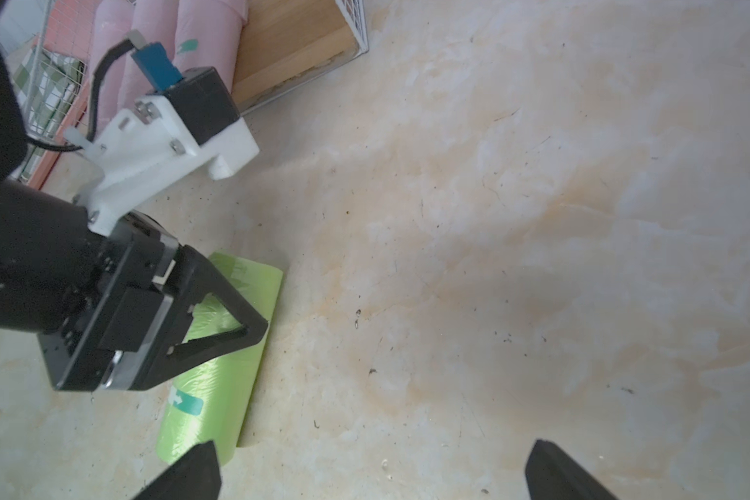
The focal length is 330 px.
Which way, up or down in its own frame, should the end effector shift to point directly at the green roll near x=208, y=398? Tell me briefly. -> The gripper should go down.
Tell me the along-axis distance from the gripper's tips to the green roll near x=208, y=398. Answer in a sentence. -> The approach depth from the fingertips to the green roll near x=208, y=398 is about 7.8 centimeters.
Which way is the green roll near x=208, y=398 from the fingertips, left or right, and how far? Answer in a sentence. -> Relative to the jaws, the side-to-side position of the green roll near x=208, y=398 is 10.1 centimeters left.
